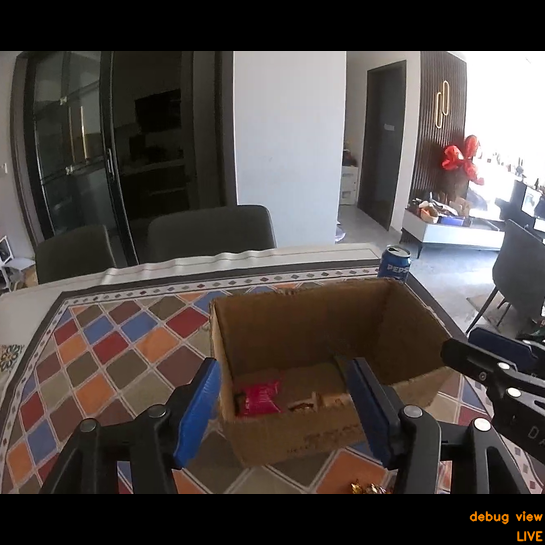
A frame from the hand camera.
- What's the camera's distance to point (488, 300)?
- It's roughly 1.136 meters from the lens.
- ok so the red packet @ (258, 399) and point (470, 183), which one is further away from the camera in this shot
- Point (470, 183), I'd say.
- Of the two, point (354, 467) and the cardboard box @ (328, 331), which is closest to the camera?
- Point (354, 467) sits closer.
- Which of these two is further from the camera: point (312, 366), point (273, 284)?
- The more distant is point (273, 284).
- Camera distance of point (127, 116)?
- I'd estimate 2.518 meters.
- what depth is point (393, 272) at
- Depth: 0.457 meters.
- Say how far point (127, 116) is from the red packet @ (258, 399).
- They're about 3.735 meters apart.
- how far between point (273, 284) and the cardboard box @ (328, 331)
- About 0.252 meters, straight-line.
